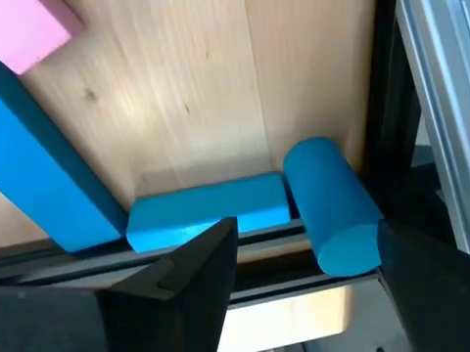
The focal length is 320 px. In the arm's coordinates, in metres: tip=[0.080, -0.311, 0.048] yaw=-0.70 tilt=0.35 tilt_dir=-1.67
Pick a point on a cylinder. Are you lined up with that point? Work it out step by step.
Cylinder: pixel (332, 204)
Where the gripper would land: (266, 144)
Offset right in the image ≈ 0.017 m
Offset up in the image ≈ -0.003 m
Image right, in the arm's axes = (cos(yaw), sin(yaw)) = (cos(-0.70), sin(-0.70)) = (0.765, -0.644)
Image up, in the arm's axes = (-sin(yaw), cos(yaw)) = (0.644, 0.765)
Move = offset right × image right + offset up × image up = 0.017 × (0.765, -0.644) + (-0.003) × (0.644, 0.765) = (0.011, -0.013) m
New position = tip + move = (0.080, -0.311) + (0.011, -0.013) = (0.091, -0.324) m
Distance to move = √(0.011² + (-0.013)²) = 0.017 m
Lined up (within 0.02 m)? 0.017 < 0.02, so yes
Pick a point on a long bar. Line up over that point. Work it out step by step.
Long bar: pixel (23, 155)
Where the gripper would land: (266, 144)
Offset right in the image ≈ -0.101 m
Offset up in the image ≈ 0.014 m (as if seen from straight overhead; perspective puts the point's pixel below the landing spot)
Image right, in the arm's axes = (cos(yaw), sin(yaw)) = (cos(-0.70), sin(-0.70)) = (0.765, -0.644)
Image up, in the arm's axes = (-sin(yaw), cos(yaw)) = (0.644, 0.765)
Move = offset right × image right + offset up × image up = -0.101 × (0.765, -0.644) + 0.014 × (0.644, 0.765) = (-0.068, 0.076) m
New position = tip + move = (0.080, -0.311) + (-0.068, 0.076) = (0.012, -0.235) m
Distance to move = √((-0.068)² + 0.076²) = 0.102 m
Lined up before the move (within 0.02 m)? 0.102 ≥ 0.02, so no
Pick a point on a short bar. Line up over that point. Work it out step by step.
Short bar: pixel (209, 207)
Where the gripper would land: (266, 144)
Offset right in the image ≈ -0.033 m
Offset up in the image ≈ -0.023 m
Image right, in the arm's axes = (cos(yaw), sin(yaw)) = (cos(-0.70), sin(-0.70)) = (0.765, -0.644)
Image up, in the arm's axes = (-sin(yaw), cos(yaw)) = (0.644, 0.765)
Move = offset right × image right + offset up × image up = -0.033 × (0.765, -0.644) + (-0.023) × (0.644, 0.765) = (-0.040, 0.004) m
New position = tip + move = (0.080, -0.311) + (-0.040, 0.004) = (0.040, -0.307) m
Distance to move = √((-0.040)² + 0.004²) = 0.040 m
Lined up before the move (within 0.02 m)? 0.040 ≥ 0.02, so no
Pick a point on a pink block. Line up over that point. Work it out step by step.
Pink block: pixel (39, 28)
Where the gripper would land: (266, 144)
Offset right in the image ≈ -0.076 m
Offset up in the image ≈ 0.060 m
Image right, in the arm's axes = (cos(yaw), sin(yaw)) = (cos(-0.70), sin(-0.70)) = (0.765, -0.644)
Image up, in the arm's axes = (-sin(yaw), cos(yaw)) = (0.644, 0.765)
Move = offset right × image right + offset up × image up = -0.076 × (0.765, -0.644) + 0.060 × (0.644, 0.765) = (-0.019, 0.095) m
New position = tip + move = (0.080, -0.311) + (-0.019, 0.095) = (0.061, -0.216) m
Distance to move = √((-0.019)² + 0.095²) = 0.097 m
Lined up before the move (within 0.02 m)? 0.097 ≥ 0.02, so no
